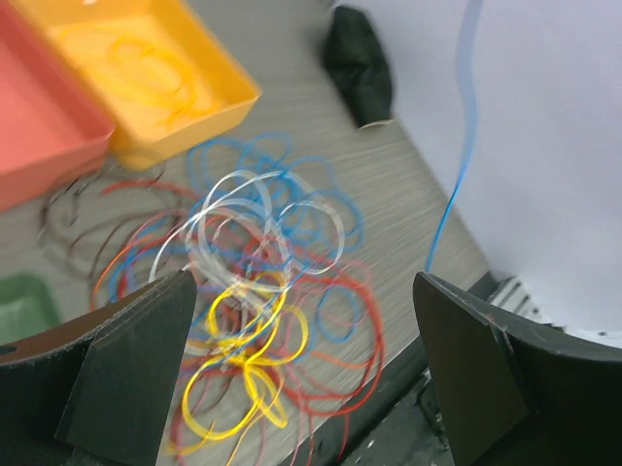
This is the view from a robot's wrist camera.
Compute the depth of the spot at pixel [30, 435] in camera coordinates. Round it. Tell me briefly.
The depth is 6 cm.
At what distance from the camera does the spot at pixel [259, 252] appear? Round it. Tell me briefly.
Maybe 44 cm.
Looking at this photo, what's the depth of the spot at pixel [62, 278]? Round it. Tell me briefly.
It's about 32 cm away.
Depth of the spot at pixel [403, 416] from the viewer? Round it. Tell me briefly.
The camera is 45 cm from the spot at pixel [403, 416].
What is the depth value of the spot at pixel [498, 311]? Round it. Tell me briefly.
Depth: 10 cm.
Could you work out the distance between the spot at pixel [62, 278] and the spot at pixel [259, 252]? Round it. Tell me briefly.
Roughly 19 cm.
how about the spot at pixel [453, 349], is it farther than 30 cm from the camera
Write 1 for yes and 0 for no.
0
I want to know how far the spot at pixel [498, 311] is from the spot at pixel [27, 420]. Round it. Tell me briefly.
Around 10 cm, point to point.
